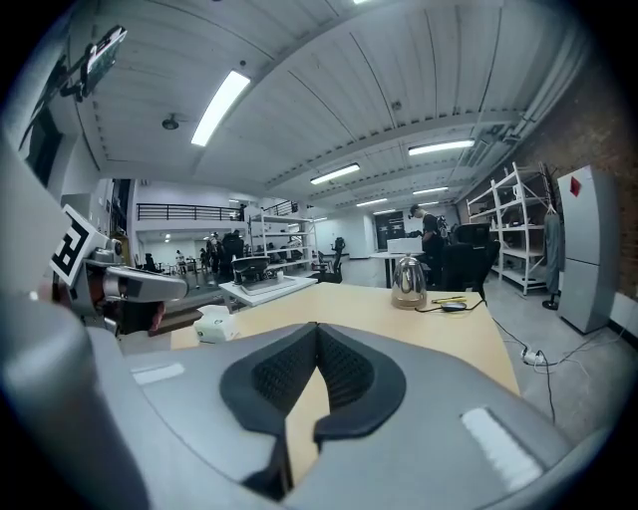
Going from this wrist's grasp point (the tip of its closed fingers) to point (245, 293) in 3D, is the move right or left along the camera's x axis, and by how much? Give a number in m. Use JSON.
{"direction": "left", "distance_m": 0.520}

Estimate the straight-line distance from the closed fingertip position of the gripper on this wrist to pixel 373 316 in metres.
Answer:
0.532

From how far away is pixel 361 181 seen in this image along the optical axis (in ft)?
13.906

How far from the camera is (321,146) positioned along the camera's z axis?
8.244 feet

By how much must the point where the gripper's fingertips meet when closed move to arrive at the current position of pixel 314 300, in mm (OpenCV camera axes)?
(-21, 229, 694)

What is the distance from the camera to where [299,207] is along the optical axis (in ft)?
16.031

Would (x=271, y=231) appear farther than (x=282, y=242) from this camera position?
No

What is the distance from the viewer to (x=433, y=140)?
215.4 cm

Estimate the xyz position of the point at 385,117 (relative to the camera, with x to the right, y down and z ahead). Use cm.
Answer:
(99.6, -201.0, 173.7)

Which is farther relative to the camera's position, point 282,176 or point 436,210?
point 436,210

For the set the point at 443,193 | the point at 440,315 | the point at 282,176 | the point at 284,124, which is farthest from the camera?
the point at 443,193

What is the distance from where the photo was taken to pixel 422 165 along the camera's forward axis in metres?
3.217

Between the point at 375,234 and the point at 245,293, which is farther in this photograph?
the point at 375,234

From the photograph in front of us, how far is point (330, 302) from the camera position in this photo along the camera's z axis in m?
0.745

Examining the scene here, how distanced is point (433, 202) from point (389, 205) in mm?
1576

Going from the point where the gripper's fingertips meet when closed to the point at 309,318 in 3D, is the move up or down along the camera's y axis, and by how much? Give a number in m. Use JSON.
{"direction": "down", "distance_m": 0.236}

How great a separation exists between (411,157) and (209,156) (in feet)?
13.928

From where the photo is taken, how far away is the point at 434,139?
83.22 inches

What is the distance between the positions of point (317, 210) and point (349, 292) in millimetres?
5041

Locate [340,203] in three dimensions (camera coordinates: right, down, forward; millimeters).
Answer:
(744, -1631, 5234)

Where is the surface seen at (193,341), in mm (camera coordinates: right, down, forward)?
(-460, 337, 403)

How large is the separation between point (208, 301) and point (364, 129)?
173.81 inches

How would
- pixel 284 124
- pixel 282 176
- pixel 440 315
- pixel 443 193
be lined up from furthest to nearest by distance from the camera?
pixel 443 193 → pixel 282 176 → pixel 284 124 → pixel 440 315

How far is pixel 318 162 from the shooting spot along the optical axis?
112.47 inches

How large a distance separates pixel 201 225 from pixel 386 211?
7783mm

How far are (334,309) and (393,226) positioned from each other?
5121mm

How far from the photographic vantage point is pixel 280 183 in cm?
351.0
